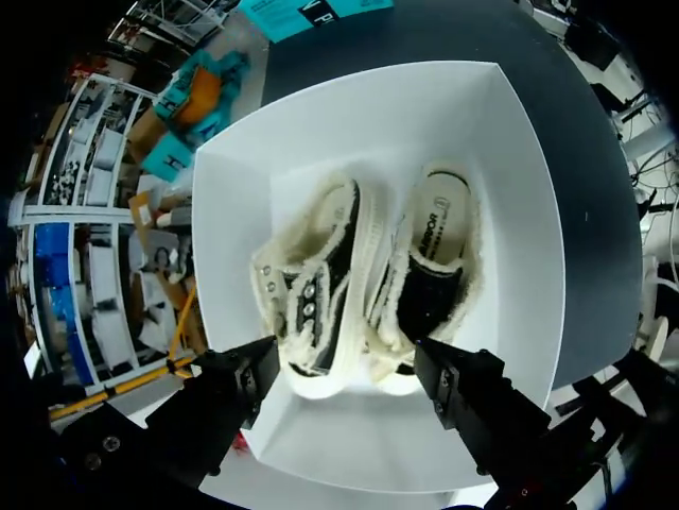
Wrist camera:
Prompt: Give the range difference of the point at (245,305) relative to the point at (315,278). Give it in mm. Number only.
Response: 65

Prompt: The point at (338,345) and the point at (286,158): how much farther off is the second one in mm? Number only.
Response: 40

Prompt: Looking at this photo, what's the depth of the point at (469,126) in mm? Number only.
Response: 197

Prompt: From the point at (469,126), how far is the point at (286,158) in mm? Number only.
Response: 229

Prompt: What is the depth value of the point at (361,124) in mm? Number only.
Response: 201

Prompt: How far from the camera would you say the point at (466,125) is in mm? Number only.
Response: 196

Prompt: dist the point at (466,125) to the point at (338,345) in mm? Number only.
Response: 282

